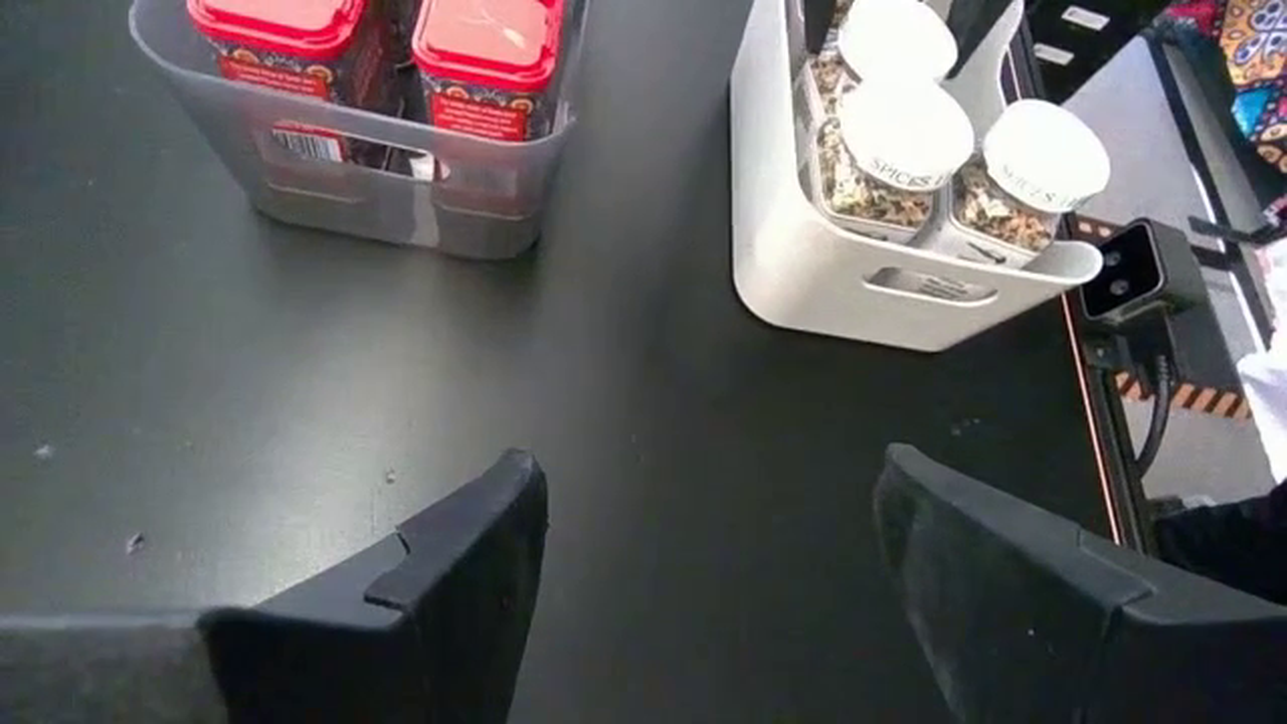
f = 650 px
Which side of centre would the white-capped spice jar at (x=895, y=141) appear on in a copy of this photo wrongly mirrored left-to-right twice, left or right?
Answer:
Right
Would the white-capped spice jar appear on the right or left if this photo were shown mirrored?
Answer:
Left
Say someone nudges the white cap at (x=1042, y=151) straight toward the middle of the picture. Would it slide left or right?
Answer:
Left
